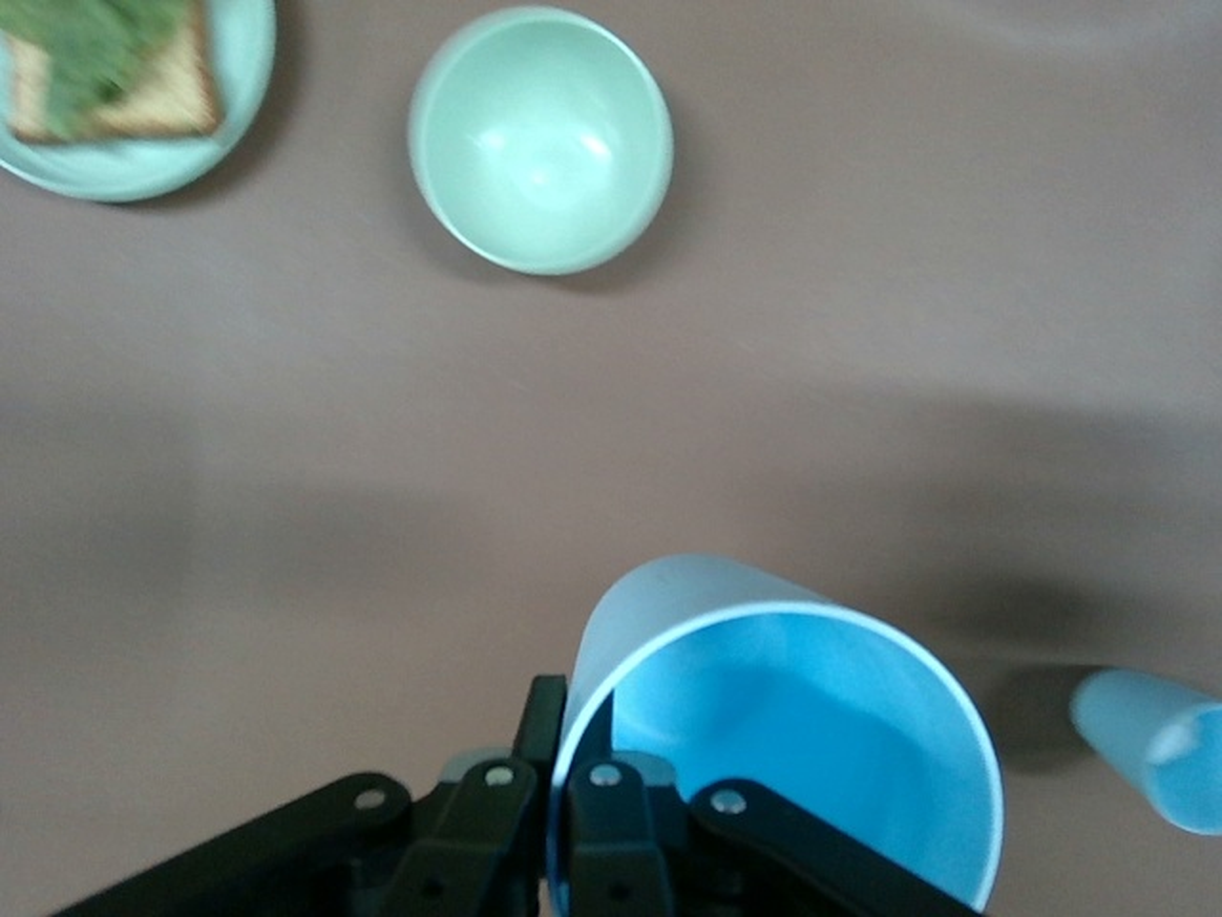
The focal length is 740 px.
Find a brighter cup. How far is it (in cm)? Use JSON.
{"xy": [739, 677], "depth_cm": 20.4}
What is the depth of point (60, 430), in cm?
45.7
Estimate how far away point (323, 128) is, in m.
0.44
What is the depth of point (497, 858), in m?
0.09
